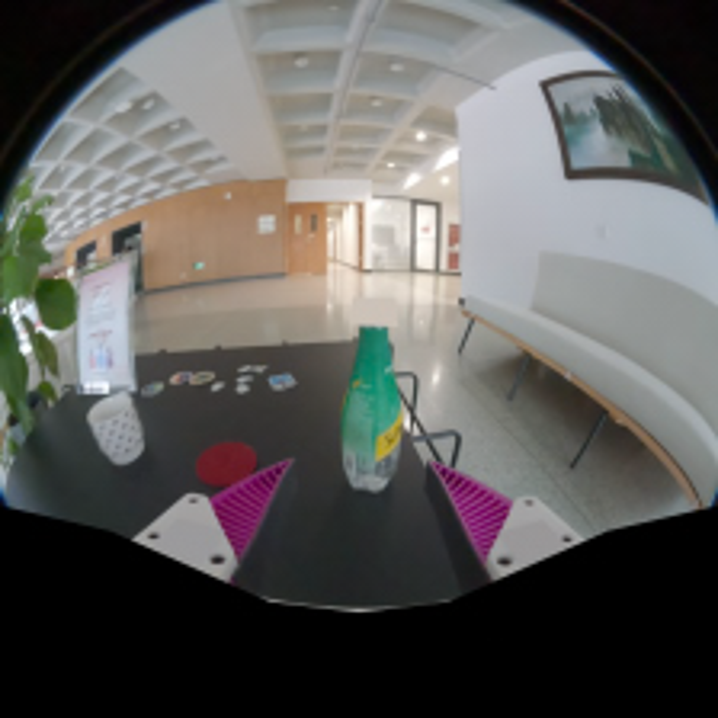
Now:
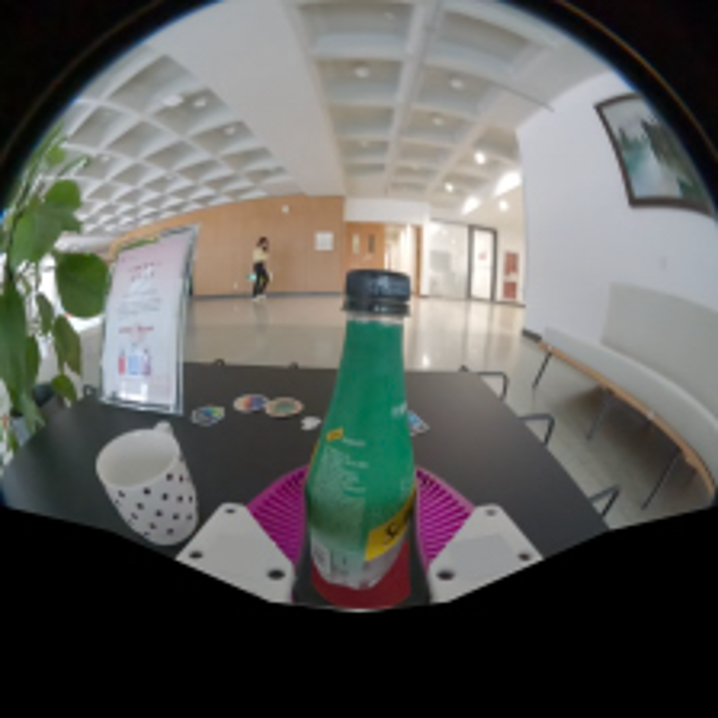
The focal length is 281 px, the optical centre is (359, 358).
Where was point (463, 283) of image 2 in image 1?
[407, 256]
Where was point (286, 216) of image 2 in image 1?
[229, 202]
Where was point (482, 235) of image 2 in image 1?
[425, 209]
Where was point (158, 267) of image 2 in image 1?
[112, 285]
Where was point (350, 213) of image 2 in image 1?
[292, 194]
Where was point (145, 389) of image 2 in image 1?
[109, 378]
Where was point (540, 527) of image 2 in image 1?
hidden
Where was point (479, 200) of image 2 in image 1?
[420, 175]
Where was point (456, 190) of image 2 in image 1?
[397, 167]
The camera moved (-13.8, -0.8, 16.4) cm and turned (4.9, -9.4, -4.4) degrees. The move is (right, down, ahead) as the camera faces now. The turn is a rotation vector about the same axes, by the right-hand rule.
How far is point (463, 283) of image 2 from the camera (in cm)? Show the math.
Match in image 1: (407, 256)
Lens distortion: too large to triangulate
Estimated depth ≈ 619.0 cm
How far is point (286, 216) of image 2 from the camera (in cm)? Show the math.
Match in image 1: (229, 202)
Lens distortion: too large to triangulate
Estimated depth ≈ 639.2 cm
